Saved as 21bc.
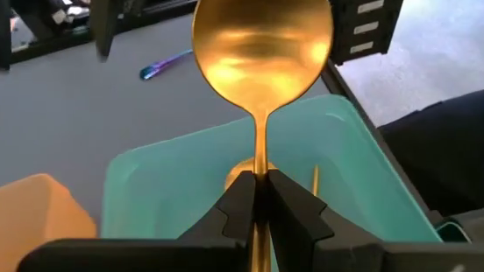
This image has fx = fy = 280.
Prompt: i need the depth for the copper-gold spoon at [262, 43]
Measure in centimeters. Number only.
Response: 10.6

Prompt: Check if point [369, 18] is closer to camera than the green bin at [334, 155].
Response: No.

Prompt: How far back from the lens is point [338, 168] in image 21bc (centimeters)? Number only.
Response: 24.4

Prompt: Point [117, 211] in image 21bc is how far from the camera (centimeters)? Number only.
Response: 19.3

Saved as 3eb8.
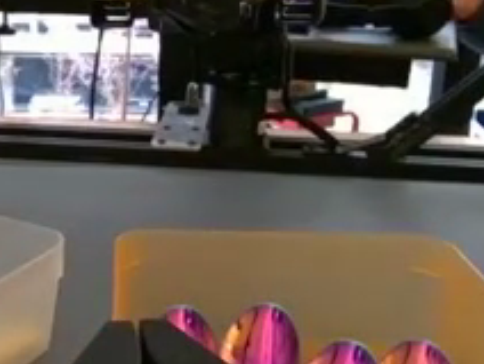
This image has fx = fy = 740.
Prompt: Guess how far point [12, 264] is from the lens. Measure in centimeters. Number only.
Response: 42.5

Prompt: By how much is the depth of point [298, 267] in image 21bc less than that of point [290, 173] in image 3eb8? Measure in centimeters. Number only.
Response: 68.3

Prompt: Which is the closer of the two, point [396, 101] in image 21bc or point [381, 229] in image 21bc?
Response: point [381, 229] in image 21bc

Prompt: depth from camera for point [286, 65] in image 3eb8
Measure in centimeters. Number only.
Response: 70.9

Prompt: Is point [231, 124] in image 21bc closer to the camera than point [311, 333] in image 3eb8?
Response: Yes.

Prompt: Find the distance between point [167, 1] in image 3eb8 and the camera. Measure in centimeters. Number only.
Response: 53.3

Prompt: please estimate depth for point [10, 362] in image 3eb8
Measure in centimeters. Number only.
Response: 38.1

